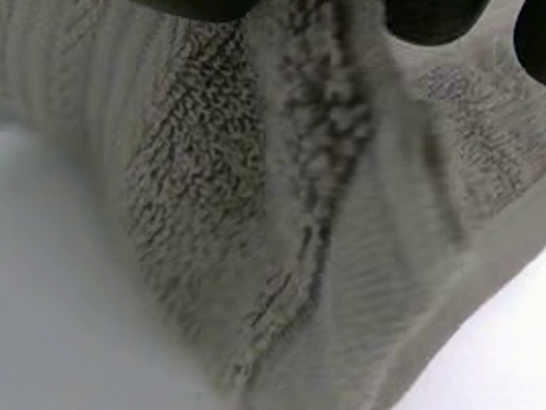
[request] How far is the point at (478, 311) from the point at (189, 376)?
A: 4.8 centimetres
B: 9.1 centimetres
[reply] B
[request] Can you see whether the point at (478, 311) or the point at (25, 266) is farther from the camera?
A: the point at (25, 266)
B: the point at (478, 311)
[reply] B
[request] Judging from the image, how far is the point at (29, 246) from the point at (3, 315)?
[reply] 1.5 centimetres
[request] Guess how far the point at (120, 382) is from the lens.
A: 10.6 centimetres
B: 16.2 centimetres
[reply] B
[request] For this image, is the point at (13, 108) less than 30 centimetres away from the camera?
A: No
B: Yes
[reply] B
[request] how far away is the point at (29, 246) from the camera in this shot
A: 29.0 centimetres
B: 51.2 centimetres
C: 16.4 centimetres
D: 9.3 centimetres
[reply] C
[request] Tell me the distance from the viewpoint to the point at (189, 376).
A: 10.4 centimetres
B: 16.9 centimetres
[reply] B
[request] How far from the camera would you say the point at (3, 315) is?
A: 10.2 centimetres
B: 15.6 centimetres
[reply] B
